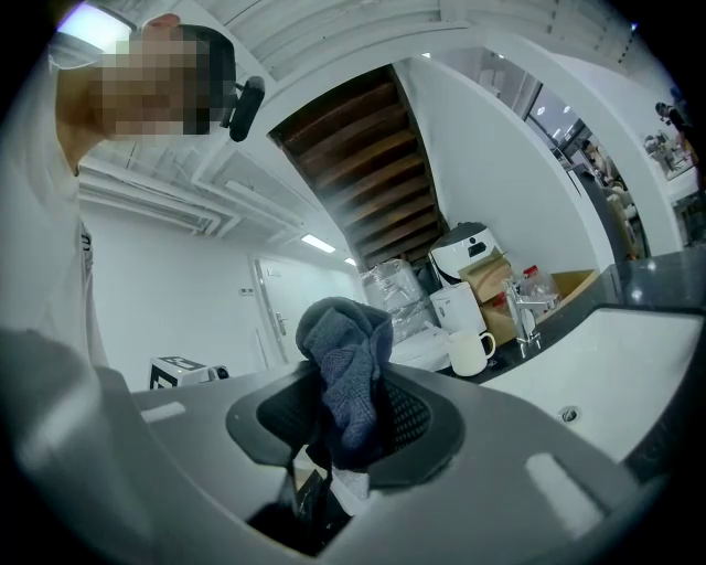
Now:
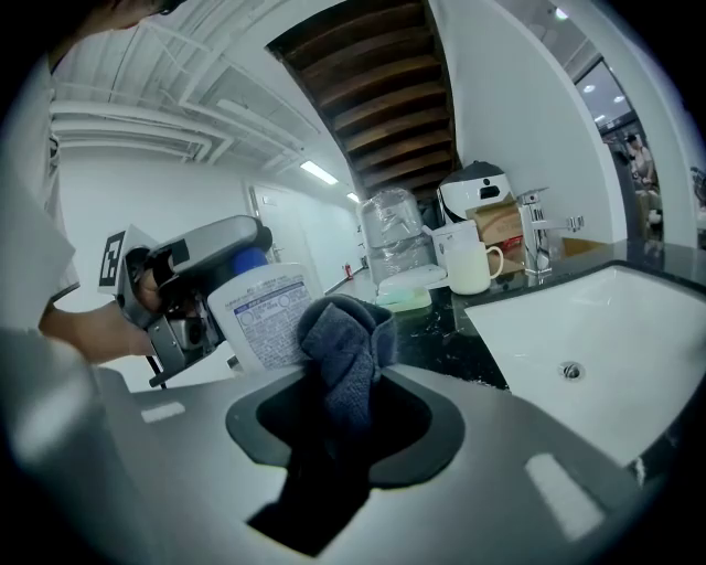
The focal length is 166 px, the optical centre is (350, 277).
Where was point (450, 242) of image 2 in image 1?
[449, 305]
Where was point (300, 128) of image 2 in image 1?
[300, 206]
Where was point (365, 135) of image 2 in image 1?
[358, 210]
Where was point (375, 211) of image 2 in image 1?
[375, 282]
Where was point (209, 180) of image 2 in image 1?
[217, 253]
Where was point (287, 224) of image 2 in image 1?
[291, 294]
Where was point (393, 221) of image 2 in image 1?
[393, 290]
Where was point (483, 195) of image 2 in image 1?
[472, 253]
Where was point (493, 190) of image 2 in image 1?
[480, 246]
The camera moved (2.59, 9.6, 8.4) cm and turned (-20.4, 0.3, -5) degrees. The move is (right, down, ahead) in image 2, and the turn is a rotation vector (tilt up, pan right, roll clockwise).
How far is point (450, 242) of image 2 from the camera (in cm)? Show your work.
Match in image 1: (449, 305)
Lens distortion: too large to triangulate
Depth ≈ 86.8 cm
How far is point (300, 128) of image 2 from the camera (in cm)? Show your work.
Match in image 1: (300, 206)
Lens distortion: too large to triangulate
Depth ≈ 172.5 cm
